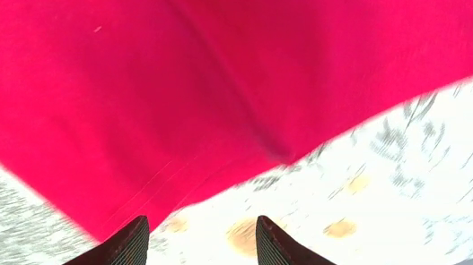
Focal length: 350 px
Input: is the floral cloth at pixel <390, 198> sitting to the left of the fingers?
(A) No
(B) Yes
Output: (A) No
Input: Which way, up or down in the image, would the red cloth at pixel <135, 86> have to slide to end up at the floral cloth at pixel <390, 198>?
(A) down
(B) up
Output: (A) down
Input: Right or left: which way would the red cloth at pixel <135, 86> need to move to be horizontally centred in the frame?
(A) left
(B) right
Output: (B) right
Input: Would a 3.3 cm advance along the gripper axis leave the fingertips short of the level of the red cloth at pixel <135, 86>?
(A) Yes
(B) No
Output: (A) Yes
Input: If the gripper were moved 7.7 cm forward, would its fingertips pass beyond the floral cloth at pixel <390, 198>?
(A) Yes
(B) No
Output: (A) Yes
